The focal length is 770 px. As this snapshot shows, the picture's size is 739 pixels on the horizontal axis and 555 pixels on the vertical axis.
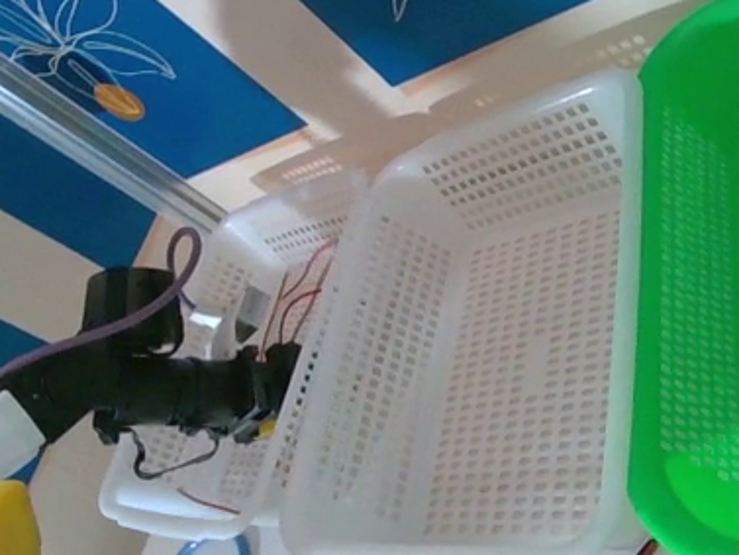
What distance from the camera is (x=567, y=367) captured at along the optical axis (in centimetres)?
56.4

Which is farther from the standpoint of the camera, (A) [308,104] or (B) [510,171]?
(A) [308,104]

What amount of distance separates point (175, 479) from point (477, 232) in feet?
1.286

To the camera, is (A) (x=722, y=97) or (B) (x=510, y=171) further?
(B) (x=510, y=171)

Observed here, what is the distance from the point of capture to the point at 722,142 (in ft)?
1.780

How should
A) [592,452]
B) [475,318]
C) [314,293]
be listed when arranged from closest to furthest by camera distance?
[592,452] < [475,318] < [314,293]

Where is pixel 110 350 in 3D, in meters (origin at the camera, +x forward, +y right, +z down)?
(0.588, -0.196, 0.055)

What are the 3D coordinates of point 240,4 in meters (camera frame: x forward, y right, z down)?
(0.670, -0.114, -0.240)

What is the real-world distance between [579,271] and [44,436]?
412 millimetres

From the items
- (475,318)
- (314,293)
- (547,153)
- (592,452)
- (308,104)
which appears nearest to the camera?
(592,452)

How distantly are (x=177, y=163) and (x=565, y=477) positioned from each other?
630mm

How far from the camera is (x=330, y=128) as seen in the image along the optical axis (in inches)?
31.30

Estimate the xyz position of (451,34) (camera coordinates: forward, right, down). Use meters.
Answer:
(0.631, 0.068, -0.202)

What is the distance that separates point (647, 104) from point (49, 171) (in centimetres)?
68.5

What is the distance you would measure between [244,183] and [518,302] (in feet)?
1.440

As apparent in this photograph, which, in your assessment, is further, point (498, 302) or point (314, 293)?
point (314, 293)

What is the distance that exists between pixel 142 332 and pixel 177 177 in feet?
1.324

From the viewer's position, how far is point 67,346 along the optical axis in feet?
1.865

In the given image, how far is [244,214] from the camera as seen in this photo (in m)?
0.852

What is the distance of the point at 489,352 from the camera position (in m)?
0.629

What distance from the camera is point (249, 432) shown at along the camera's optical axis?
0.681 m

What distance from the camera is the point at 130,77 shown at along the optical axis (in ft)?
2.676

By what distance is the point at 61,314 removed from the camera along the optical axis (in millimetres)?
887
